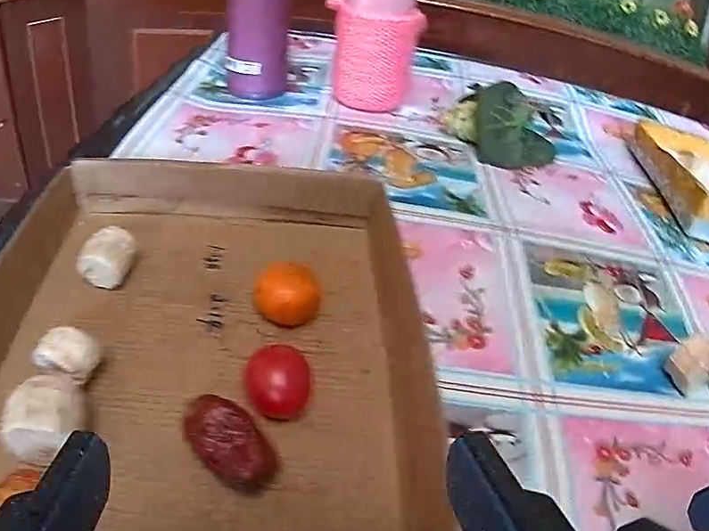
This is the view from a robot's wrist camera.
[request] Viewed upside down, would the orange near (284, 291) look higher in the photo than the red date?
[reply] no
[request] If paint floods the photo upward from the bottom, does the red date stay clear of it longer than the orange near (284, 291)?
[reply] no
[request] Splitting the image down the middle and listing items per half, on which half's list, left or right, does the red date not appear?
[reply] right
[request] If x were measured leftward from the right edge, which of the red date and the image centre would have the higher x, the object or the centre?
[reply] the object
